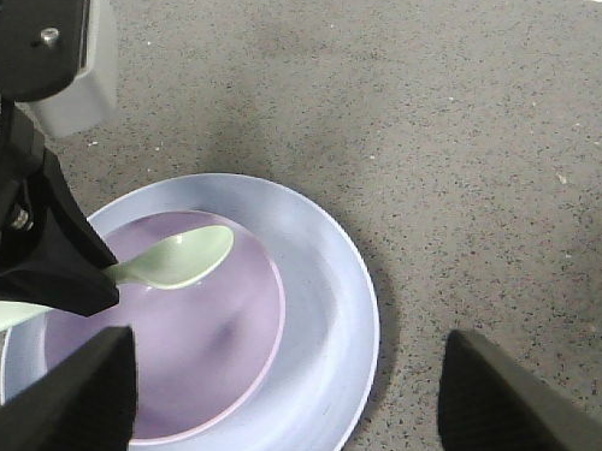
Operator: Estimate how far from the lens pixel (495, 229) is. No need to be exact. Don't use digits.
Robot: sixteen inches
Operator: Roughly how far is pixel (597, 369) from pixel (361, 393) in the actual scene? No need to be exact. Don't use digits.
Robot: five inches
Operator: Q: distance between pixel (177, 93) and pixel (4, 337)? No need to be exact. Don't use digits.
Robot: nine inches
Operator: Guess how far pixel (361, 393) is from the lens. No need to be exact. Don't use digits.
Robot: thirteen inches
Operator: Distance of pixel (4, 337) from the lens? No need to be exact. Don't use digits.
Robot: fifteen inches
Operator: Range to pixel (159, 391)? No need to be exact. Don't use digits.
Robot: fourteen inches
Operator: Pixel (568, 33) vs pixel (597, 369), which is nearer the lens?
Robot: pixel (597, 369)
